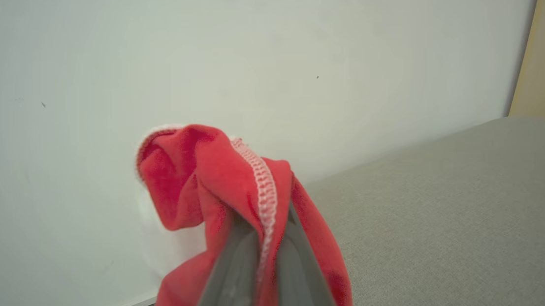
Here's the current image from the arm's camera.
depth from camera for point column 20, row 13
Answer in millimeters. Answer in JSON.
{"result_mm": 368}
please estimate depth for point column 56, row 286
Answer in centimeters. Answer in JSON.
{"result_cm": 50.1}
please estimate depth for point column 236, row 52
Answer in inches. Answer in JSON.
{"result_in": 19.1}
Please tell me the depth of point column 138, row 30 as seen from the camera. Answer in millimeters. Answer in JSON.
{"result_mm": 426}
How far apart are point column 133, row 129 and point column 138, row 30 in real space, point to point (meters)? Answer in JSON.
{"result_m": 0.172}
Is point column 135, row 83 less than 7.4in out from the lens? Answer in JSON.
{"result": false}
